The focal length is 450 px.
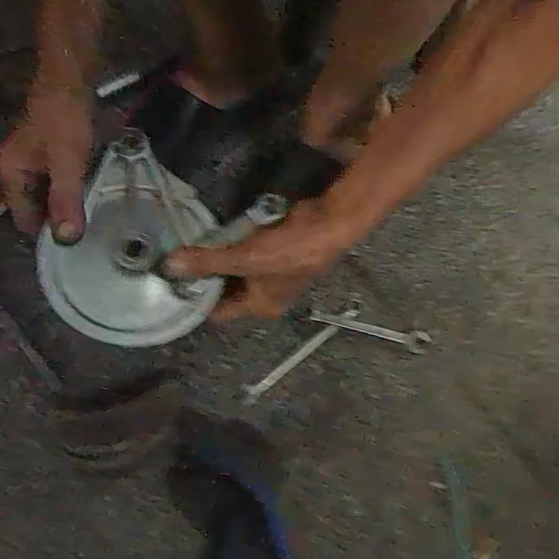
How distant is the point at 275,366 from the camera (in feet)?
1.263

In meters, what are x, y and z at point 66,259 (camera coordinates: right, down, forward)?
(-0.148, -0.014, 0.314)

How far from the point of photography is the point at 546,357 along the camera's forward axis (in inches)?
16.08

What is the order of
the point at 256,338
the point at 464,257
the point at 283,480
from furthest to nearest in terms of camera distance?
1. the point at 464,257
2. the point at 256,338
3. the point at 283,480

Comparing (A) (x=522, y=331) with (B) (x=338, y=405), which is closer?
(B) (x=338, y=405)

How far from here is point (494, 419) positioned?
0.382 meters

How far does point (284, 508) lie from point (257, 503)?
0.071ft

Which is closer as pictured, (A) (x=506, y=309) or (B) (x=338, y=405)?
(B) (x=338, y=405)

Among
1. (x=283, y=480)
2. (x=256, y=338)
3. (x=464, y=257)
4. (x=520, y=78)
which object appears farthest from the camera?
(x=464, y=257)

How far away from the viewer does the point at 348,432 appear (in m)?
0.372

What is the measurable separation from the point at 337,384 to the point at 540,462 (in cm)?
17.6

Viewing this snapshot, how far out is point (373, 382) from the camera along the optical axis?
1.265ft

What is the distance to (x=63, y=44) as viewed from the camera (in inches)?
12.18

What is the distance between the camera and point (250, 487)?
35.5 centimetres

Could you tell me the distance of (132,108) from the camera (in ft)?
1.140

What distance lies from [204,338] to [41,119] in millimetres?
203

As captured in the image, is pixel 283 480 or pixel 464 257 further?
pixel 464 257

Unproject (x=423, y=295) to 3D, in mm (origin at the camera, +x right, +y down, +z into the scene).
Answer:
(137, 15, 427)

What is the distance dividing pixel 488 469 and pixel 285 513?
0.550 feet

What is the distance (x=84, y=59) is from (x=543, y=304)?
0.444m

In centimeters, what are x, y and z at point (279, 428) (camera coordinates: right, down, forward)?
(0.0, 12.2, 36.9)

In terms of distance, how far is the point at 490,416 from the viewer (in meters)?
0.384
